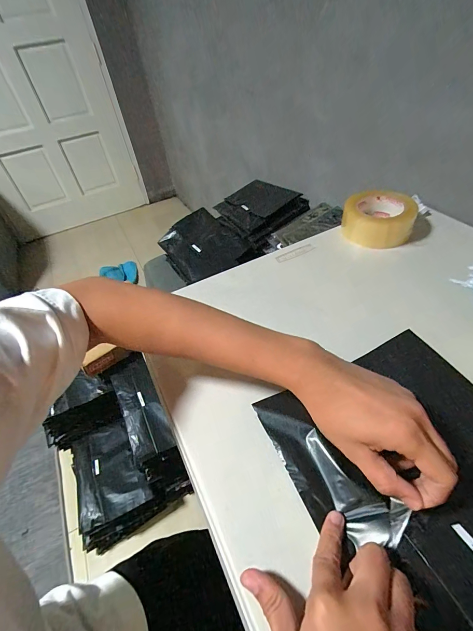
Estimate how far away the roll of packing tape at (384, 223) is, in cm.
54.3
